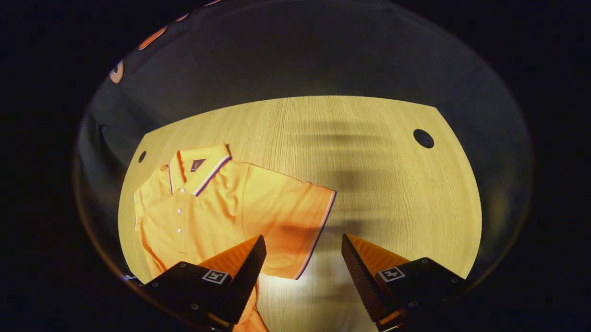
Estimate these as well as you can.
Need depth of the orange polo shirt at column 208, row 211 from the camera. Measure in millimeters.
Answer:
~225 mm
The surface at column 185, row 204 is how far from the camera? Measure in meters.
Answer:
~0.234 m
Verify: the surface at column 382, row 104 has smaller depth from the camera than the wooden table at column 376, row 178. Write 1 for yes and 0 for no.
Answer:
0
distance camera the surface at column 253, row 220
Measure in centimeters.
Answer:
~20.8 cm
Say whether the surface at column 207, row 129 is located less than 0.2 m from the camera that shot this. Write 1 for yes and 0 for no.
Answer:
0
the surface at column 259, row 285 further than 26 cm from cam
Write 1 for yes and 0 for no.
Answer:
0
